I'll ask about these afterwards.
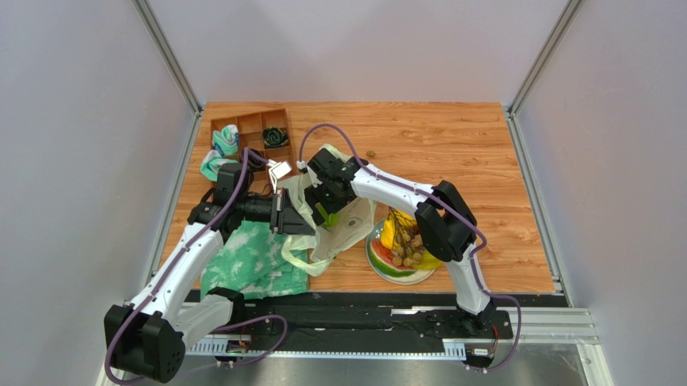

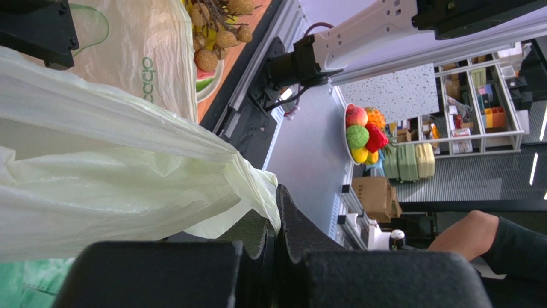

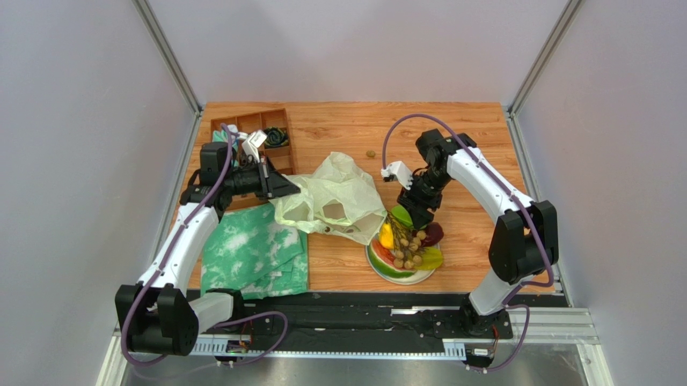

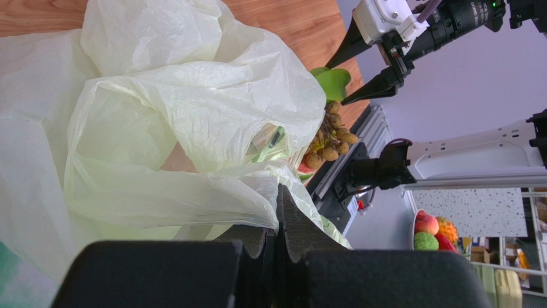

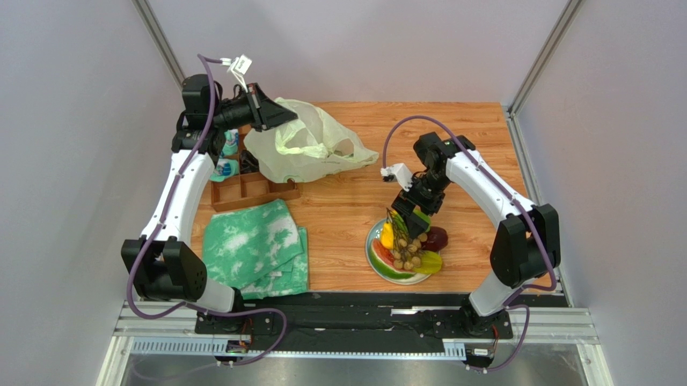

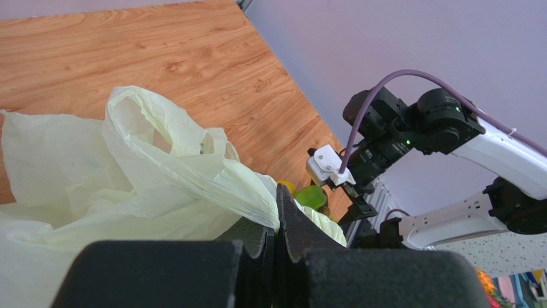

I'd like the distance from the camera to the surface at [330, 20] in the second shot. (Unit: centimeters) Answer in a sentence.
Along the camera's viewing axis, the surface at [330, 20] in the second shot is 78 cm out.
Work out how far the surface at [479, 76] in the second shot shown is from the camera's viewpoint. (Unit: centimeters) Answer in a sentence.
The estimated depth of the surface at [479, 76] in the second shot shown from the camera is 407 cm.
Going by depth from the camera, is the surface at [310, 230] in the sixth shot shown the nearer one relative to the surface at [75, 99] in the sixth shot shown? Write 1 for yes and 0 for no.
1
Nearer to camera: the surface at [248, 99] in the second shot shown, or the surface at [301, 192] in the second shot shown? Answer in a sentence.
Comparing the surface at [248, 99] in the second shot shown and the surface at [301, 192] in the second shot shown, the smaller distance from the camera belongs to the surface at [248, 99] in the second shot shown.
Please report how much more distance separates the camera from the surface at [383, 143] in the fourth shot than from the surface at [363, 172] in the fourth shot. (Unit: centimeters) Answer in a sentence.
The camera's distance to the surface at [383, 143] in the fourth shot is greater than its distance to the surface at [363, 172] in the fourth shot by 22 cm.
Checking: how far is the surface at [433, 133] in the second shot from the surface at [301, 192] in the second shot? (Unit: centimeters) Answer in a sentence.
The distance from the surface at [433, 133] in the second shot to the surface at [301, 192] in the second shot is 418 cm.
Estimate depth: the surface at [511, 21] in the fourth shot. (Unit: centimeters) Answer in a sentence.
The camera sees the surface at [511, 21] in the fourth shot at a depth of 29 cm.
